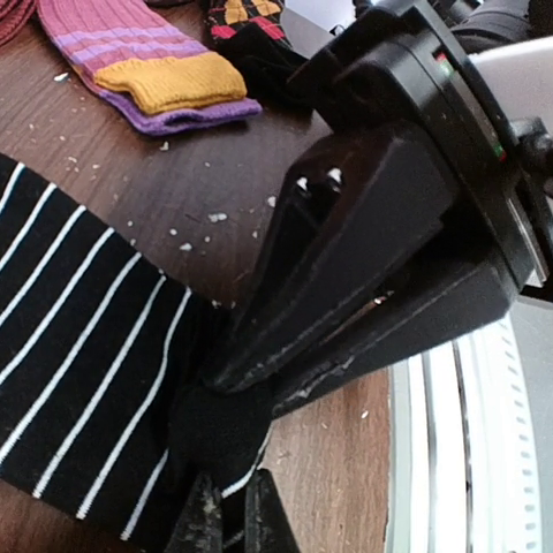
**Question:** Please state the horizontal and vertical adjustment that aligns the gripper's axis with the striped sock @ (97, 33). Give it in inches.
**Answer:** Move the gripper 2.9 inches left and 5.4 inches up.

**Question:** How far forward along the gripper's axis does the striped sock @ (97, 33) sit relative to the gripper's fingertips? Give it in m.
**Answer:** Something like 0.145 meters.

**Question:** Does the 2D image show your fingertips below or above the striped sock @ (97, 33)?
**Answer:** In the 2D image, the fingertips are below the striped sock @ (97, 33).

